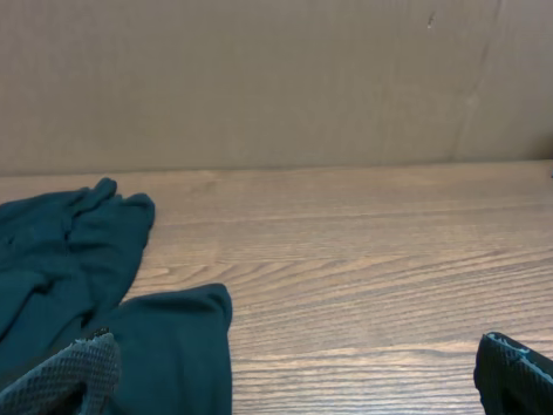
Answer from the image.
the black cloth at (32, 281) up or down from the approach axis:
down
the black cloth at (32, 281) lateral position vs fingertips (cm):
left 22.9
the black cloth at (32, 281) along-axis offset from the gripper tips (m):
0.195
